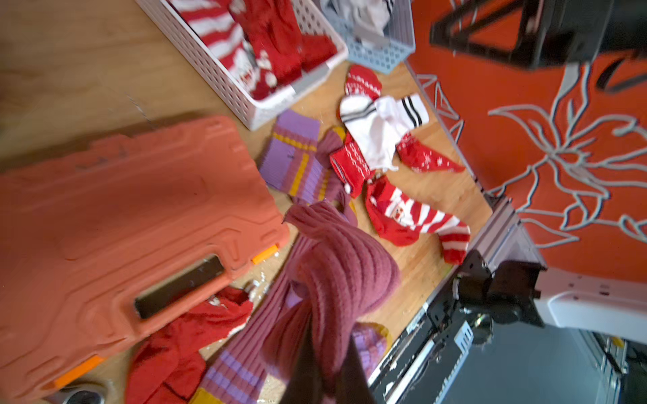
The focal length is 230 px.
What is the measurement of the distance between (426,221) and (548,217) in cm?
40.4

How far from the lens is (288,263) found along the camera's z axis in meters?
0.338

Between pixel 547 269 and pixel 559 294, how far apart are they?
48 millimetres

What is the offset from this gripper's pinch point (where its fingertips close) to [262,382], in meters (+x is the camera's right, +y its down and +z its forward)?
(-0.083, 0.173, 0.194)

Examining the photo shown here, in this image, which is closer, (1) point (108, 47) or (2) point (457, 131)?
(1) point (108, 47)

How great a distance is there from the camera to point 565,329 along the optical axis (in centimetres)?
57.9

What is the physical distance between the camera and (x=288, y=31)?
352 millimetres

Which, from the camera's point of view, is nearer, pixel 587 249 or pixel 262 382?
pixel 262 382

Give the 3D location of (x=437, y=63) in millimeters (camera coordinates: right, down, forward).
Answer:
(294, -330, 604)

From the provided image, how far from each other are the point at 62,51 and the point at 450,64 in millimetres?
734

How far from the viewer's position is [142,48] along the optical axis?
0.334 metres

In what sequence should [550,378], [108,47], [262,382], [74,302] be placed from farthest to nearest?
[550,378] > [108,47] > [262,382] > [74,302]

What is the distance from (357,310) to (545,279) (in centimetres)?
43.7

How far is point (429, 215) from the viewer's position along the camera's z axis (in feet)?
1.360

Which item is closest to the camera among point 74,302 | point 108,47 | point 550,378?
point 74,302

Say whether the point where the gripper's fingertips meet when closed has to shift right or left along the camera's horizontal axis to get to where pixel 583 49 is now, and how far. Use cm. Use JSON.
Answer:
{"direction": "right", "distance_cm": 16.3}

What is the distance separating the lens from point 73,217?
21.8 centimetres

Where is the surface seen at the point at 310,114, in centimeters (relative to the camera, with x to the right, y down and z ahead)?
(-3.1, -14.2, 42.8)

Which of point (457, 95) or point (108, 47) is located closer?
point (108, 47)

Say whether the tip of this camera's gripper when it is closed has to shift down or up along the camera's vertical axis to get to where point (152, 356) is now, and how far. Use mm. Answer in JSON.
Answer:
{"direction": "down", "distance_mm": 108}

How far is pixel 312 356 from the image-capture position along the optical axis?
0.233 feet

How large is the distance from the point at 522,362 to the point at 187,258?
683 millimetres

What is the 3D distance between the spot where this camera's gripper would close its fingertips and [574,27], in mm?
219

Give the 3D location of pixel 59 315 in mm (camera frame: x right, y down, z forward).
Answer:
(-236, 100, 200)

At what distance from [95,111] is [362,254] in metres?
0.392

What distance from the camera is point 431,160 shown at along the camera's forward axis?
0.461m

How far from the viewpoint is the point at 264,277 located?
12.84 inches
